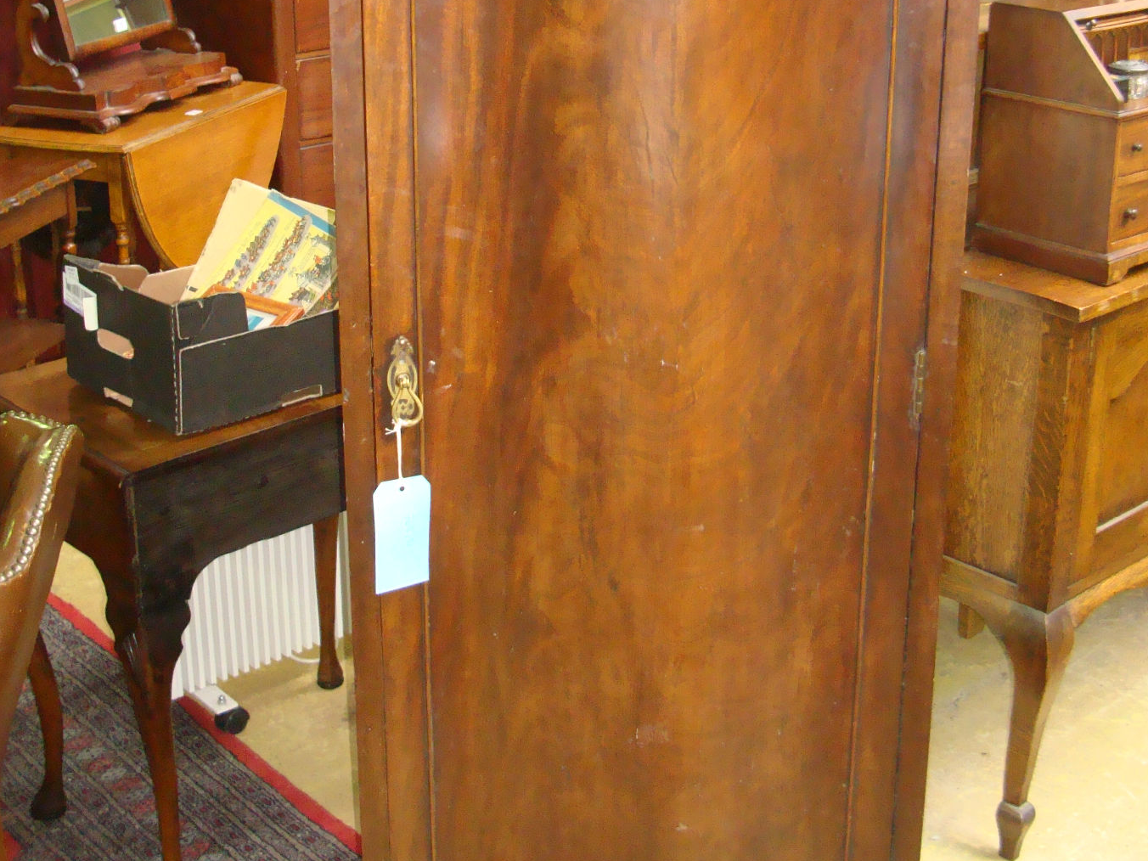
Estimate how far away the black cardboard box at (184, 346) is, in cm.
231.6
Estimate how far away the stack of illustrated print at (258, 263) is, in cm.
240.6
